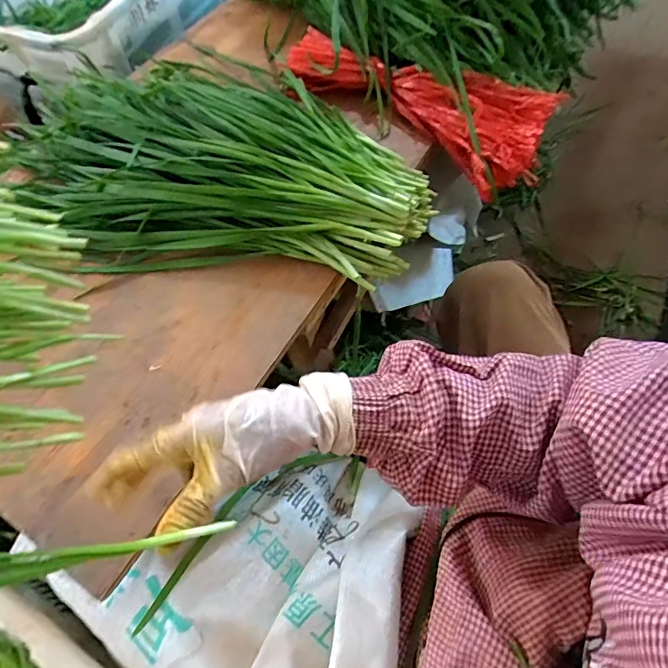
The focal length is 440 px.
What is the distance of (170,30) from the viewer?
3.283 feet

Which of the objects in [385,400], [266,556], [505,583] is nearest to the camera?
[385,400]

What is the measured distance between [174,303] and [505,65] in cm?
44.3

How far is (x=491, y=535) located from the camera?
1.198ft

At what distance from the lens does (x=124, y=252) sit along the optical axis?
1.568 feet

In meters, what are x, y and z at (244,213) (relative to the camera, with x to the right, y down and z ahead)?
(-0.093, -0.125, 0.461)

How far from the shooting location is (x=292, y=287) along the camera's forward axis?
0.462 metres

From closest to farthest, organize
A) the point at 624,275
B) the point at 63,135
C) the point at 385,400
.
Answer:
the point at 385,400, the point at 63,135, the point at 624,275

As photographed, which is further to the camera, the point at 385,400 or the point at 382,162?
the point at 382,162

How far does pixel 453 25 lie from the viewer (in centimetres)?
49.4

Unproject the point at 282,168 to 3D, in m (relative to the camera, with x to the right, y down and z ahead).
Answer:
(-0.051, -0.164, 0.441)

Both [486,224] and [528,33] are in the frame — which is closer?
[528,33]

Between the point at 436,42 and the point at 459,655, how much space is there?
590 mm

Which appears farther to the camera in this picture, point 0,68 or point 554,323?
point 0,68

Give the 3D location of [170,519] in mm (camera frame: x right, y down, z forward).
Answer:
(-97, 110, 263)

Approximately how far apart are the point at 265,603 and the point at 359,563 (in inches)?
3.77

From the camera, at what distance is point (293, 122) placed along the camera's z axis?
47.0 centimetres

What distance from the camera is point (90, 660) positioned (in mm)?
404

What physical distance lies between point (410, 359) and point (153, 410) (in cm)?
24.3

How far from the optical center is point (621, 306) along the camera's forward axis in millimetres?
874

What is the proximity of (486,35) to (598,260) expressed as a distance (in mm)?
650

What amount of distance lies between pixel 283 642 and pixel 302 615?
2.4cm

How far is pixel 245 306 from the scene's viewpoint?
0.458m
